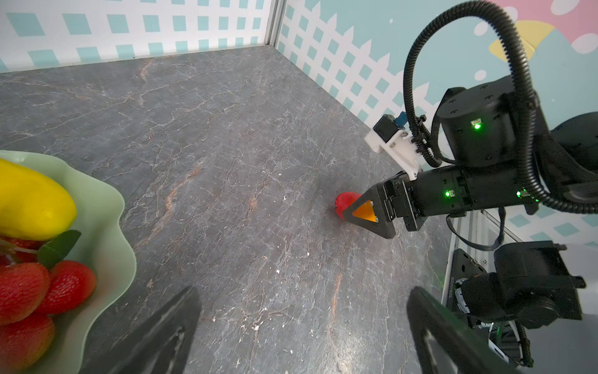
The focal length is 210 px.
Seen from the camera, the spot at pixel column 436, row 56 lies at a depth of 49.1cm.
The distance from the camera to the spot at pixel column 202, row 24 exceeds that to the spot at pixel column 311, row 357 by 27.4cm.
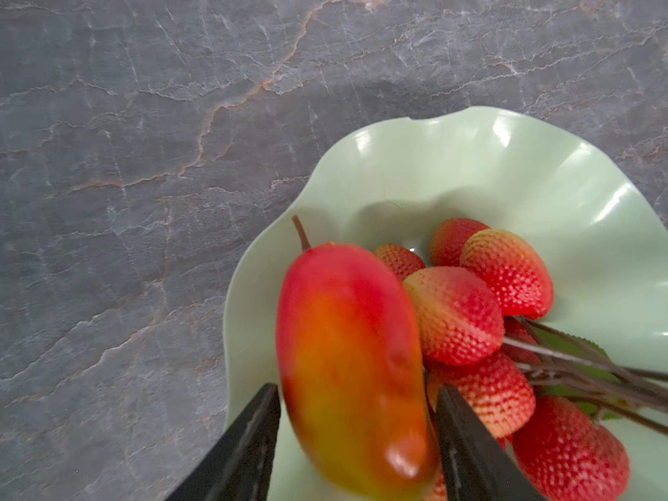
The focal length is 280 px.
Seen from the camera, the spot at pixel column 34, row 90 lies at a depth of 19.3cm.
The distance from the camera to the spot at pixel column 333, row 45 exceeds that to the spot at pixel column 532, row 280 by 9.0cm.
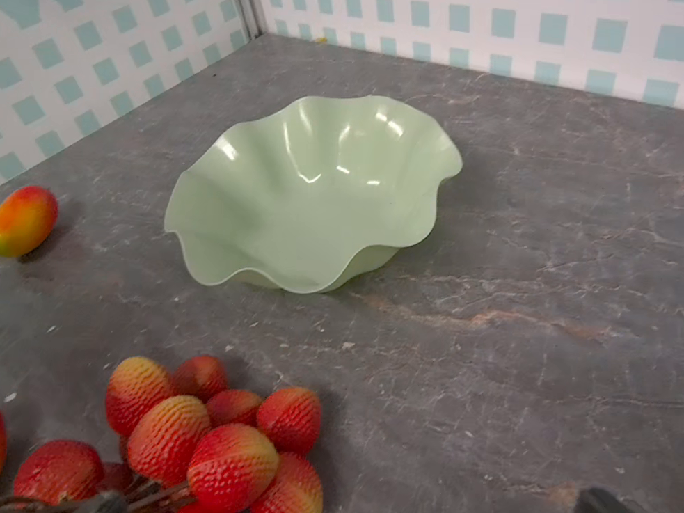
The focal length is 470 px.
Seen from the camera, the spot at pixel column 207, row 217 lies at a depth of 38.6cm.
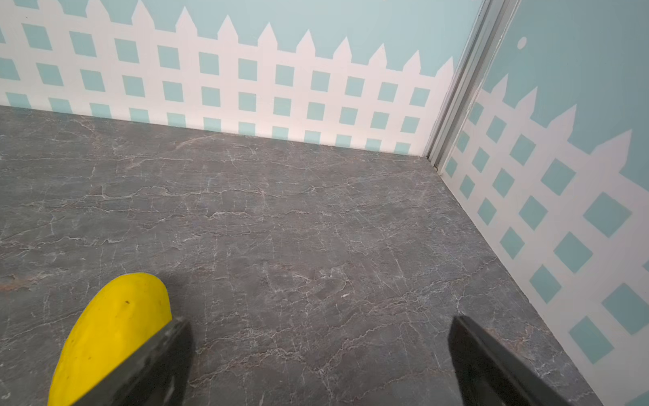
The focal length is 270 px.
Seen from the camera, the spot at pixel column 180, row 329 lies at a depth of 8.9cm.
